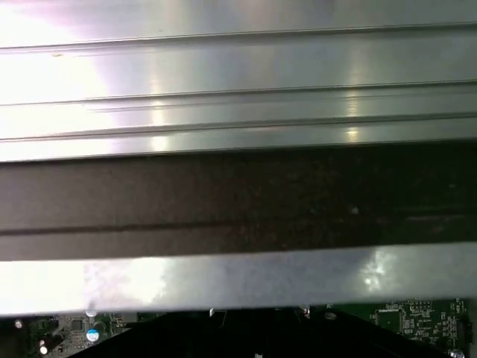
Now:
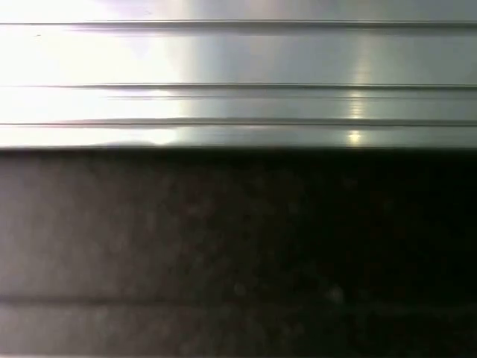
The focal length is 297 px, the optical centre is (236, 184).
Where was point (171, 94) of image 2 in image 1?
[173, 104]
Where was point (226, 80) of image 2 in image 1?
[223, 89]
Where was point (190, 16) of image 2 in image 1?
[186, 32]
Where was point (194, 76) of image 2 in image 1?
[192, 86]
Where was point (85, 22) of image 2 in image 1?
[89, 41]
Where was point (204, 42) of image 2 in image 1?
[201, 54]
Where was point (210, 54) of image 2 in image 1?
[207, 66]
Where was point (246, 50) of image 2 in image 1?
[240, 60]
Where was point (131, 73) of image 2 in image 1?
[134, 86]
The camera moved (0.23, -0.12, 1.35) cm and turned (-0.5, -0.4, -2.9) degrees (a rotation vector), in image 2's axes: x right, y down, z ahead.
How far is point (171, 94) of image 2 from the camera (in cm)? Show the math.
In image 1: (173, 104)
Lens distortion: small
Corrected for the turn = (173, 104) rotated by (0.5, 0.4, 2.9) degrees = (179, 98)
Disparity in x = 179 − 171 = 8 px, too small to triangulate
Depth ≈ 18.6 cm
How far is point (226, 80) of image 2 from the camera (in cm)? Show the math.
In image 1: (223, 89)
Lens distortion: small
Corrected for the turn = (223, 89) rotated by (0.5, 0.4, 2.9) degrees = (230, 86)
Disparity in y = 86 − 80 = 6 px, too small to triangulate
Depth ≈ 18.5 cm
